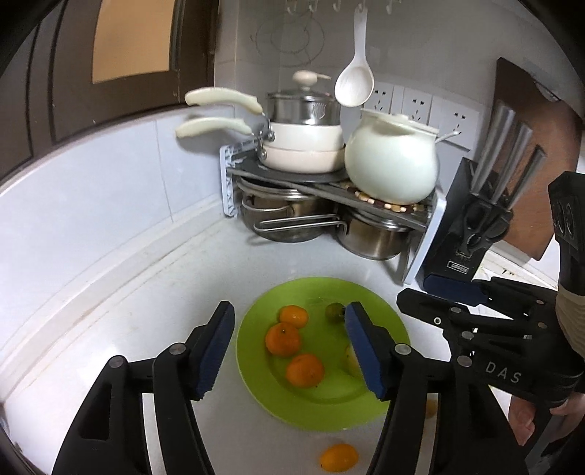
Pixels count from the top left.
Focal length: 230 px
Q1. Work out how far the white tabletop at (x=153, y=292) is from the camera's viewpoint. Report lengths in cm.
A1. That's 31.4 cm.

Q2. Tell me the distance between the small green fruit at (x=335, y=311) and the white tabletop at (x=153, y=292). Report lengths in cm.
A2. Close to 28.6 cm.

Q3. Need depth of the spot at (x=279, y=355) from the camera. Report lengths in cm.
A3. 23.7 cm or so.

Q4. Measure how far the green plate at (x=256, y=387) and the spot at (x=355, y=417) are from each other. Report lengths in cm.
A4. It's about 11.2 cm.

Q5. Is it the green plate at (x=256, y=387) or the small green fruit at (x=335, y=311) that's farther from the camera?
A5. The small green fruit is the more distant one.

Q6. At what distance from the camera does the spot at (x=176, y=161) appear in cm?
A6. About 34.9 cm.

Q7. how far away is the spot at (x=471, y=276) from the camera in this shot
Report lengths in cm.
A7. 29.0 cm or so.

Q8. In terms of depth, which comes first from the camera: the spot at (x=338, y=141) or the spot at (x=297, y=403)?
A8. The spot at (x=297, y=403).

